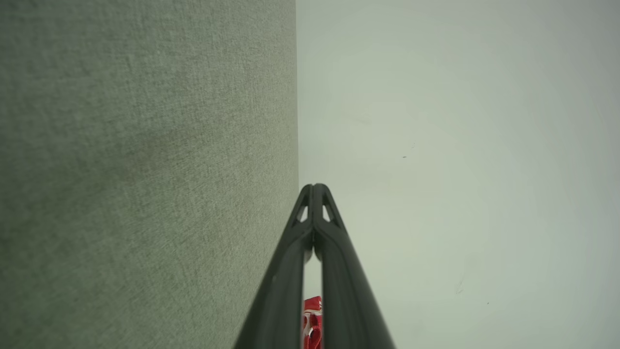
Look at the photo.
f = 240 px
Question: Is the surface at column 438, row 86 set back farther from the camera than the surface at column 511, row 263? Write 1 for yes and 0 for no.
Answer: 0

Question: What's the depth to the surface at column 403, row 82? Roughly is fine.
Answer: Approximately 38 cm

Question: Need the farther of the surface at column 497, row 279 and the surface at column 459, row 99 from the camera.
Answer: The surface at column 497, row 279

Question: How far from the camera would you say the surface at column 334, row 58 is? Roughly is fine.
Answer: Approximately 40 cm

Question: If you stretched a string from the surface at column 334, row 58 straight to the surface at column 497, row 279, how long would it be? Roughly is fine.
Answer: Approximately 52 cm

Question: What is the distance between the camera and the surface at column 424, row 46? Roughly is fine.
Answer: Approximately 36 cm

